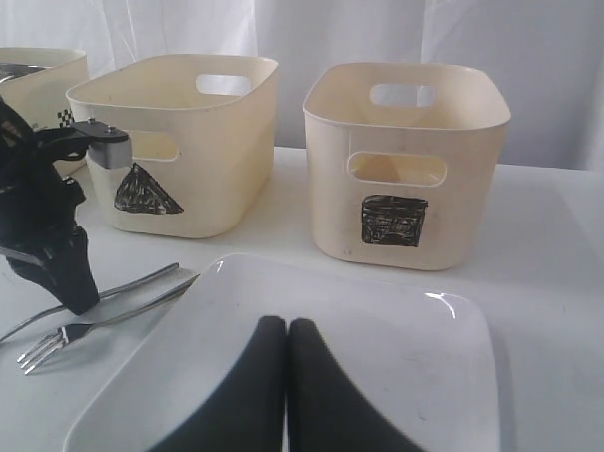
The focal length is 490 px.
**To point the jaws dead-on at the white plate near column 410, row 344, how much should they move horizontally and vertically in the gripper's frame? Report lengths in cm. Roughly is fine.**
The gripper should go 9 centimeters right and 14 centimeters down.

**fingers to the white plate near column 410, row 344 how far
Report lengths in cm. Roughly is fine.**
27 centimeters in a straight line.

